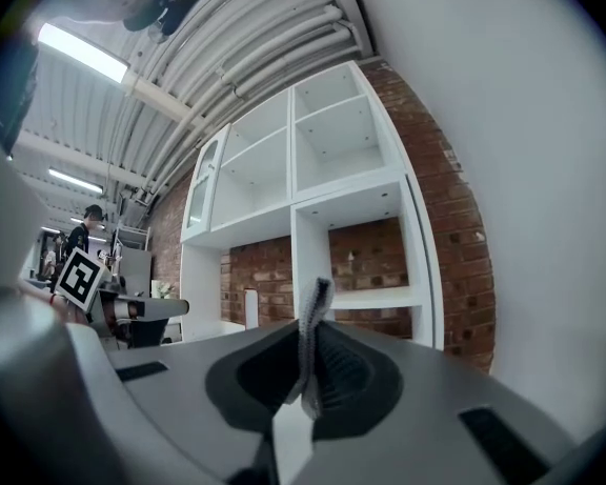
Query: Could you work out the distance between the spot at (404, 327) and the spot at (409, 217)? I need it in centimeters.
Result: ~43.7 cm
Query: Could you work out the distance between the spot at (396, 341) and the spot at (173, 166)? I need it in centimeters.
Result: ~282.2 cm
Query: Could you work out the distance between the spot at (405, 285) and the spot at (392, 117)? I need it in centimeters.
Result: ~82.5 cm
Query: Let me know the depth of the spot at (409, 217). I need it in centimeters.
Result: ~26.4 cm
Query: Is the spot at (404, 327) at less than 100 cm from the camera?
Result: Yes
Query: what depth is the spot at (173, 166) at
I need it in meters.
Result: ~1.793 m
